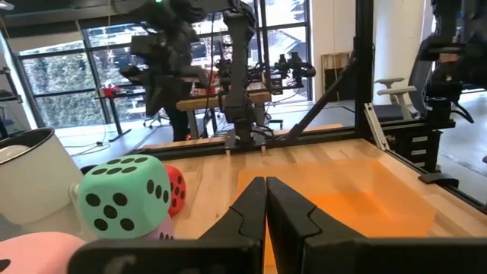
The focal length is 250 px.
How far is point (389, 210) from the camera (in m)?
0.40
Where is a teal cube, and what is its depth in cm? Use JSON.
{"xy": [124, 191], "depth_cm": 26.6}
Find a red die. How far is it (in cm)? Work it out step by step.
Location: (176, 179)
Edges: (175, 168), (177, 212)
Apparent size = sqrt((177 - 175)^2 + (212 - 168)^2) = 44 px
Actual size ≈ 8.6 cm
Distance = focal length * actual size / apparent size = 250 * 8.6 / 44 = 48.9 cm
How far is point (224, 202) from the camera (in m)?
0.49
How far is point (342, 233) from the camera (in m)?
0.06
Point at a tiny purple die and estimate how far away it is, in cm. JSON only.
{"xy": [163, 233], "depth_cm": 33.0}
